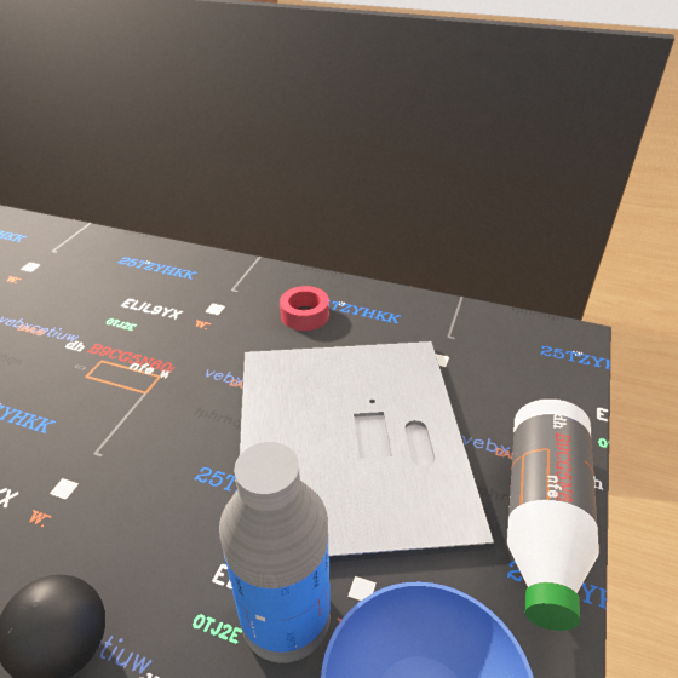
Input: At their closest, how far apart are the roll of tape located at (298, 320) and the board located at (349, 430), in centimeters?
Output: 3.6
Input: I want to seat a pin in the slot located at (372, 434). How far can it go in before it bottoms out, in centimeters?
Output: 0.4
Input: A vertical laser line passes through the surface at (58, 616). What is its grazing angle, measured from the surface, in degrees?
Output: 60
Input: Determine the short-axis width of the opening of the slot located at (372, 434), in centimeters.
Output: 2.5
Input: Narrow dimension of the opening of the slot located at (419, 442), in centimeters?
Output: 1.8
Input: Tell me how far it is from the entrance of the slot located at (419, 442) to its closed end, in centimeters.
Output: 0.5
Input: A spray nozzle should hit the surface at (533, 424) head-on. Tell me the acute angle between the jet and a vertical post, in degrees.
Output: 40
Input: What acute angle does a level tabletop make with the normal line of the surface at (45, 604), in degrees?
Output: 81
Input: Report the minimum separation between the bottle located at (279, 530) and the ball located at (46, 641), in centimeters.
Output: 7.5
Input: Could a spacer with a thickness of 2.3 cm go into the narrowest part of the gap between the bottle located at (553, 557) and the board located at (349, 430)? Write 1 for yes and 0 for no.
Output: 0
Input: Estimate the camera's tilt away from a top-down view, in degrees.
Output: 50
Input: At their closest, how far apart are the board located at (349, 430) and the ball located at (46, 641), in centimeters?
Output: 8.1
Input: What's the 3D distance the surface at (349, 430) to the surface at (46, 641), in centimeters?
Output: 24.6
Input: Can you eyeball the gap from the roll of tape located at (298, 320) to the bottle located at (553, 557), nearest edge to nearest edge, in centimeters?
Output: 21.2
